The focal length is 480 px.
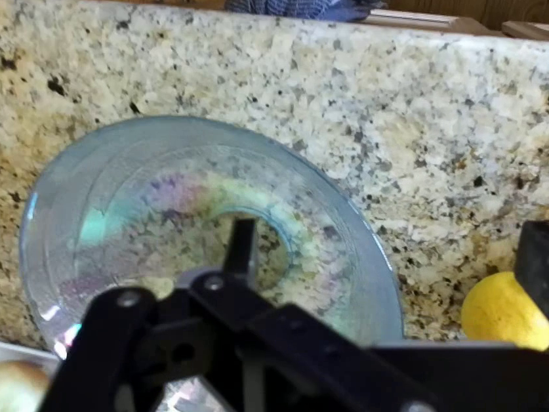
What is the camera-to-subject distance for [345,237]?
40.0cm

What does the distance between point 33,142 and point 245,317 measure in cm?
43.6

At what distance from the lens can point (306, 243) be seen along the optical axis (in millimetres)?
416

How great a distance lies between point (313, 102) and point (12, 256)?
0.38 metres

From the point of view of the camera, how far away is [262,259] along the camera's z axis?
17.19 inches

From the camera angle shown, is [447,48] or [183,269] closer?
[447,48]

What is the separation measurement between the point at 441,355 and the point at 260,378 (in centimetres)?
3.6

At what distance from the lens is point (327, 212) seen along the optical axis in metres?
0.40

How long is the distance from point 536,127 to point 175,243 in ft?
1.05

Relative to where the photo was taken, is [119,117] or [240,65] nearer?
[240,65]

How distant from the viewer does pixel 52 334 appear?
40.4 centimetres

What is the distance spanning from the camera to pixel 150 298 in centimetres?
11.0

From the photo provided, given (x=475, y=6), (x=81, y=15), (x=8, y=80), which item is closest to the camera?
(x=81, y=15)

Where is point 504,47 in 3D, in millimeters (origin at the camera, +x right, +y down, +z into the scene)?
(155, -107, 317)

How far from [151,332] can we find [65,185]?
0.29 metres

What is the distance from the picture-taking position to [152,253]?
0.47 metres

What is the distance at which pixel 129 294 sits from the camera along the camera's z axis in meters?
0.11

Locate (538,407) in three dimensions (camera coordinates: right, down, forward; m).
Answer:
(0.044, 0.034, 0.079)

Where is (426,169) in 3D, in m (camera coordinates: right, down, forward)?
(0.117, -0.028, 0.363)

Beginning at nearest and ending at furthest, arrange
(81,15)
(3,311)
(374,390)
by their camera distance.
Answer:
(374,390) → (81,15) → (3,311)

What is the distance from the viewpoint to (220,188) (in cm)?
42.0

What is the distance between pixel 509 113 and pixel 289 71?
0.533ft
